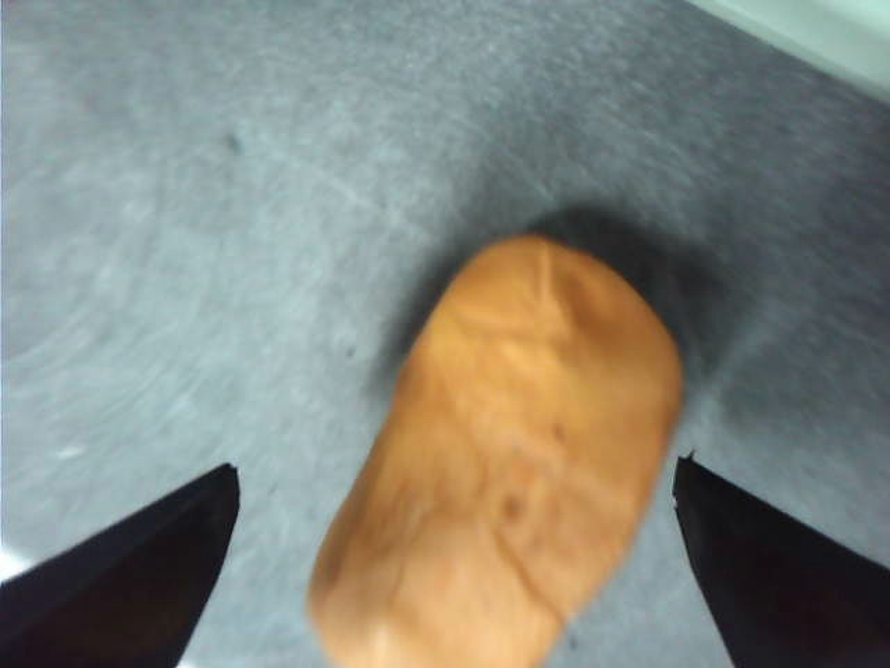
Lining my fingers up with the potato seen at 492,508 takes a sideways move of 5 millimetres right.
